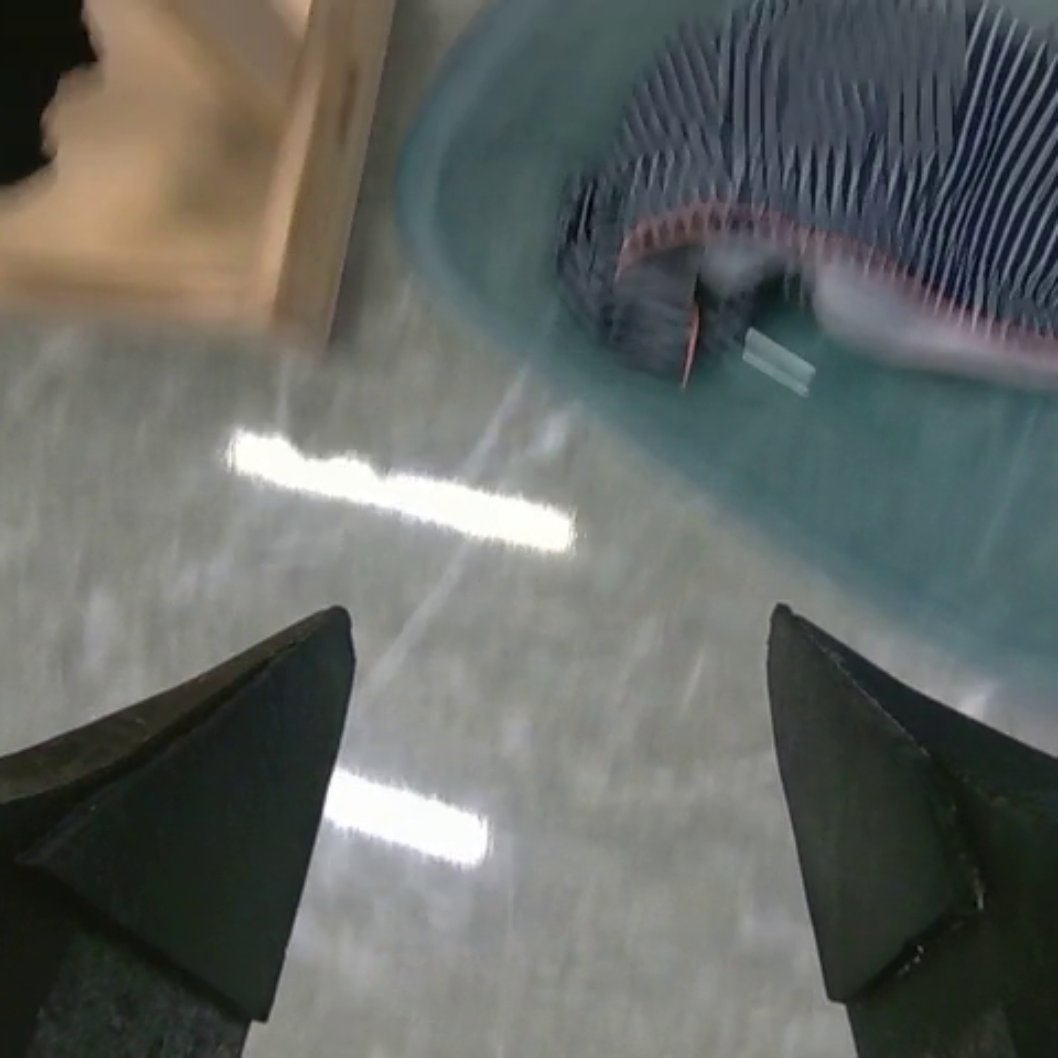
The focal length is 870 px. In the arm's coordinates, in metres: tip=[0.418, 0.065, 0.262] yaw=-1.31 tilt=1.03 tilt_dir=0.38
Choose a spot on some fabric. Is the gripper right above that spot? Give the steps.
Fabric: at (889, 142)
Spot straight below the gripper: (682, 641)
Error right in the image ≈ 0.089 m
Error up in the image ≈ 0.196 m
Image right, in the arm's axes = (cos(yaw), sin(yaw)) = (cos(-1.31), sin(-1.31)) = (0.258, -0.966)
Image up, in the arm's axes = (-sin(yaw), cos(yaw)) = (0.966, 0.258)
Move = error right * image right + error up * image up = 0.089 * (0.258, -0.966) + 0.196 * (0.966, 0.258) = (0.212, -0.035) m
New position = tip + move = (0.418, 0.065) + (0.212, -0.035) = (0.630, 0.030) m
Length of the move = sqrt(0.212^2 + (-0.035)^2) = 0.215 m
Lined up (within 0.02 m)? 0.215 >= 0.02, so no
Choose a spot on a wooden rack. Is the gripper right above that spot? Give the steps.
Wooden rack: at (195, 199)
Spot straight below the gripper: (682, 641)
Error right in the image ≈ -0.254 m
Error up in the image ≈ 0.231 m
Image right, in the arm's axes = (cos(yaw), sin(yaw)) = (cos(-1.31), sin(-1.31)) = (0.258, -0.966)
Image up, in the arm's axes = (-sin(yaw), cos(yaw)) = (0.966, 0.258)
Move = error right * image right + error up * image up = -0.254 * (0.258, -0.966) + 0.231 * (0.966, 0.258) = (0.158, 0.305) m
New position = tip + move = (0.418, 0.065) + (0.158, 0.305) = (0.576, 0.370) m
Length of the move = sqrt(0.158^2 + 0.305^2) = 0.343 m
Lined up (within 0.02 m)? 0.343 >= 0.02, so no
